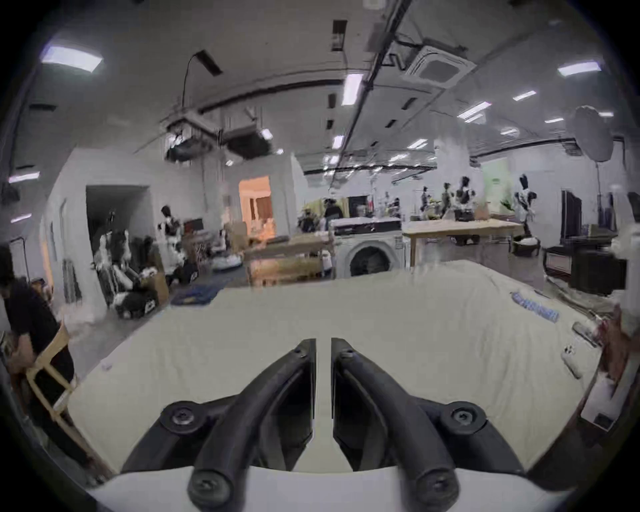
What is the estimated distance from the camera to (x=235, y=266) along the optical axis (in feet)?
12.590

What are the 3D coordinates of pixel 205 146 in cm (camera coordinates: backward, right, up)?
(-439.6, -346.1, 332.0)

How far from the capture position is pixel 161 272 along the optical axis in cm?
239.4

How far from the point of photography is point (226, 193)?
5712mm

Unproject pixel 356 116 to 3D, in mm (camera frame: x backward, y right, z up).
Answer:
(-4416, 1042, 3996)

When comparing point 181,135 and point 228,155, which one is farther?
point 228,155

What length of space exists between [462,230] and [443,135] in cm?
583.4

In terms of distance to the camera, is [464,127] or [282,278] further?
[464,127]

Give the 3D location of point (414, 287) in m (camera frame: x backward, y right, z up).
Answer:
(-0.846, 0.461, -0.153)

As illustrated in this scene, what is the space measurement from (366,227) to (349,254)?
10.01 inches

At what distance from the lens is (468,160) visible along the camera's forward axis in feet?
15.346

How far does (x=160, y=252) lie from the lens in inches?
140.34

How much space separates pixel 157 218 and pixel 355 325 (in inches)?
205.05

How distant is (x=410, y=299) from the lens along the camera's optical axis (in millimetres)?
748

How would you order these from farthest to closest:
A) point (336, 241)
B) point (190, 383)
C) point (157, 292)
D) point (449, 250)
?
point (449, 250)
point (157, 292)
point (336, 241)
point (190, 383)

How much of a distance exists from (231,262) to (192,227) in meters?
2.190

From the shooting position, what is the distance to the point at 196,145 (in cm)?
401.2

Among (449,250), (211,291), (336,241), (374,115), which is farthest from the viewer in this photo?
(374,115)

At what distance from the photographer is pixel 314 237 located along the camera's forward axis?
1734 mm

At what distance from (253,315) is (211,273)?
3.454 meters

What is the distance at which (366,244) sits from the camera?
1486 millimetres

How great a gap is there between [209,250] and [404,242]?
3.757 metres

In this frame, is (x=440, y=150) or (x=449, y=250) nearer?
(x=449, y=250)
